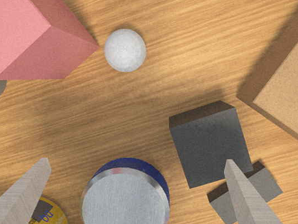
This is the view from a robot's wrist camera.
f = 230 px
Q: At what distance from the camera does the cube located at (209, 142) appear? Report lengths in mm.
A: About 176 millimetres.
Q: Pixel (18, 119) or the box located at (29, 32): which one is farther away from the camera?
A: It's pixel (18, 119).
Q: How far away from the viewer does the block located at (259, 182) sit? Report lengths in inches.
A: Somewhere near 8 inches.
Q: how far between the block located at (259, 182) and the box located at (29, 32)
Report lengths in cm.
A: It comes to 22 centimetres.
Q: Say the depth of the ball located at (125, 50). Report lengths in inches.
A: I'd say 7 inches.
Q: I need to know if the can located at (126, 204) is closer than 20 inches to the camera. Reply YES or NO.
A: YES
